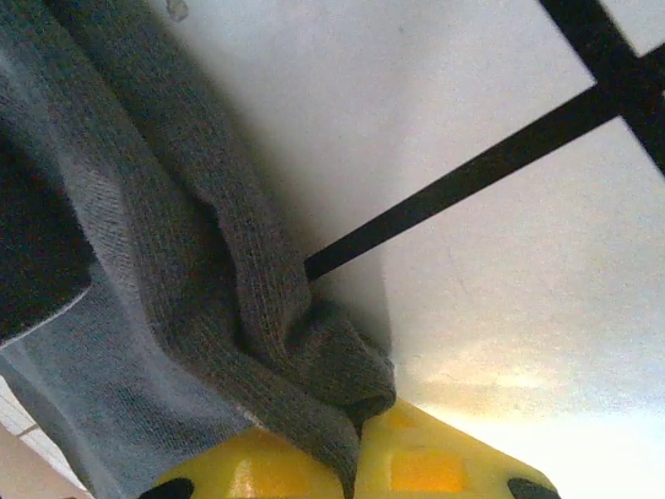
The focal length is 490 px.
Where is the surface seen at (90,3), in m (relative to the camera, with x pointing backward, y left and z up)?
(-0.065, 0.033, 0.033)

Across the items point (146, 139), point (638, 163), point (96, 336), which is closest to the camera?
point (638, 163)

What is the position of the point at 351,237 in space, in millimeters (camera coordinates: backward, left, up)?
(-74, -3, 2)

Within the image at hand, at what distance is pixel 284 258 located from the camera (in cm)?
7.5

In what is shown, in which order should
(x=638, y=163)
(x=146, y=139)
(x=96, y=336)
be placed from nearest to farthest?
(x=638, y=163) → (x=146, y=139) → (x=96, y=336)

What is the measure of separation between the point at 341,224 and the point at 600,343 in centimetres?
3.9

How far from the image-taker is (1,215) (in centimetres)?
8.1

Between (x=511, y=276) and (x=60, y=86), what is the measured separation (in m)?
0.065

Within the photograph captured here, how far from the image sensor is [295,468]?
0.230 feet

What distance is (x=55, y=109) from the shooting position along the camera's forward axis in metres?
0.065

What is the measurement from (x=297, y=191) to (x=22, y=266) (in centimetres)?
5.0

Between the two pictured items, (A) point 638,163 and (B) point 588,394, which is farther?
(B) point 588,394

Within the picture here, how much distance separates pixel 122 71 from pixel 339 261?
4.2 centimetres

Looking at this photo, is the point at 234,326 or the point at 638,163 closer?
the point at 638,163

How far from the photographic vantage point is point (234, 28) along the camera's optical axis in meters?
0.061

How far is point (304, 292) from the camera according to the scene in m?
0.078

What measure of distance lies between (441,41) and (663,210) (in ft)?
0.094

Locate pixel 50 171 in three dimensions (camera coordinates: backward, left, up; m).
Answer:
(-0.081, 0.047, 0.013)

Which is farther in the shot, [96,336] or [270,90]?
[96,336]

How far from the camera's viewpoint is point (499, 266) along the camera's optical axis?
0.209 ft

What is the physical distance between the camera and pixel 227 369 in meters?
0.074

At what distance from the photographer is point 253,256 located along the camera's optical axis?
0.238 feet

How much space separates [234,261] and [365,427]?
0.034 metres
